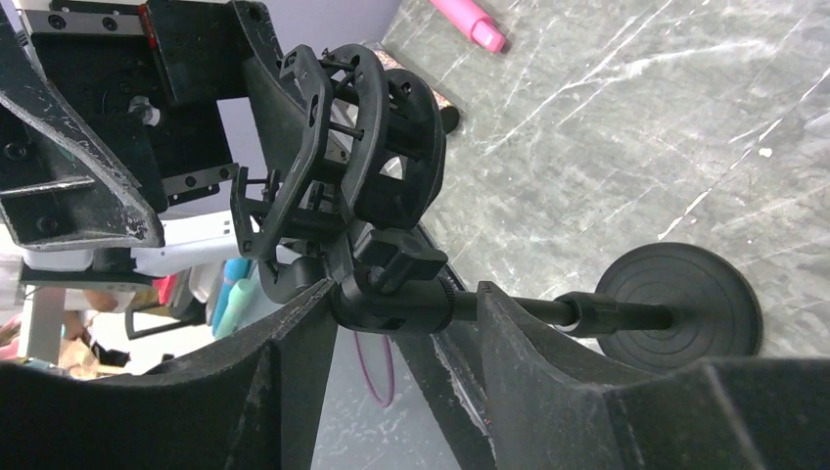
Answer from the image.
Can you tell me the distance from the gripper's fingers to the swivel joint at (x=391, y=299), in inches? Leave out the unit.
0.5
